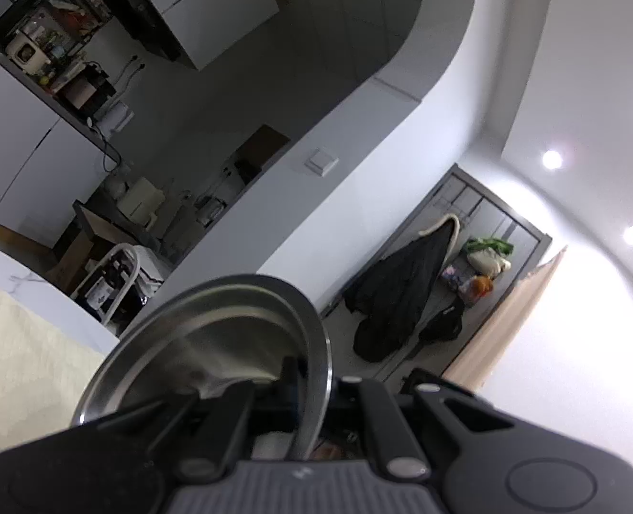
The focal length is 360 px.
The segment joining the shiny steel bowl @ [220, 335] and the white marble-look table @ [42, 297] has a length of 339 millimeters.
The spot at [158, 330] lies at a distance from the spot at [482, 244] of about 2511 millimeters.
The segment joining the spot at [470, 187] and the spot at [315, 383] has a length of 2760 millimeters.
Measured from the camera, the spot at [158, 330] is 175 millimeters away.
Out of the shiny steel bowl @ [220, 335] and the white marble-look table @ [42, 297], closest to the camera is the shiny steel bowl.
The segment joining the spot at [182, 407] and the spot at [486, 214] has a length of 2747 millimeters.
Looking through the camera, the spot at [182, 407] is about 79 millimeters away.
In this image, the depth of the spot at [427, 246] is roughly 2250 millimeters.
